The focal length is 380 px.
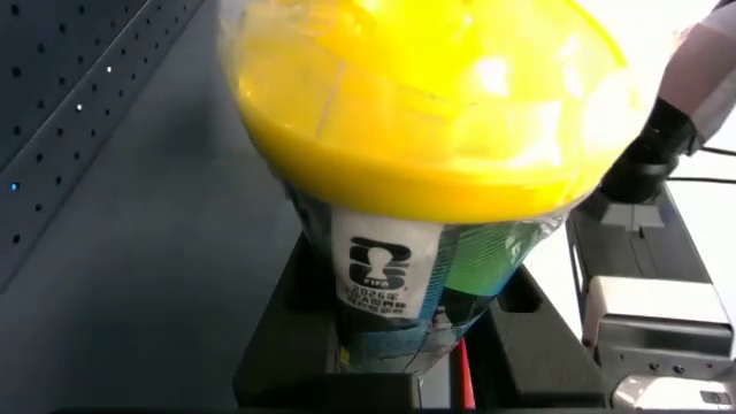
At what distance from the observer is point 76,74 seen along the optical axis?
27.6 cm

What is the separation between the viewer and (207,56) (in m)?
0.39

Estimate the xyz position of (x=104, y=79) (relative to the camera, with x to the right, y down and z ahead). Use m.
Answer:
(-0.216, -0.111, 0.304)

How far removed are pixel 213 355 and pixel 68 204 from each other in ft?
0.54

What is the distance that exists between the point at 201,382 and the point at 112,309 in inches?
2.98

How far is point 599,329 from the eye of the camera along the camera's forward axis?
0.45 metres

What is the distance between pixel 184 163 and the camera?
300 millimetres

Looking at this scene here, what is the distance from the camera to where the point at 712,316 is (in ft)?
1.43

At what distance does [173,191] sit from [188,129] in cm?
7.0

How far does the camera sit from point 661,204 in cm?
52.0

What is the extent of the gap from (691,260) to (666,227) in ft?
0.17

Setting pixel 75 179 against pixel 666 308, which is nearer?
pixel 75 179

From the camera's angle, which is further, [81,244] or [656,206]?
[656,206]

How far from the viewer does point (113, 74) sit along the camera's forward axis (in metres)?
0.31

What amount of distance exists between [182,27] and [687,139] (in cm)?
59.2

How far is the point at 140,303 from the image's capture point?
23.3 cm

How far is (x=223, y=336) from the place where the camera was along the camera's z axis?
0.23 meters

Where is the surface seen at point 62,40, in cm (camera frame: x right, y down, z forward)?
(-21.6, -12.3, 26.2)

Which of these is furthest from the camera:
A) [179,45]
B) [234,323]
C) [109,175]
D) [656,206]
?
[656,206]

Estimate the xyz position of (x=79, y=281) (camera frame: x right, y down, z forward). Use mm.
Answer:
(-185, 42, 238)

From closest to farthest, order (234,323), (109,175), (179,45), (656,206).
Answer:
(234,323)
(109,175)
(179,45)
(656,206)

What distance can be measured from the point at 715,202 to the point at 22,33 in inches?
30.84

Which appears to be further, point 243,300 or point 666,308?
point 666,308
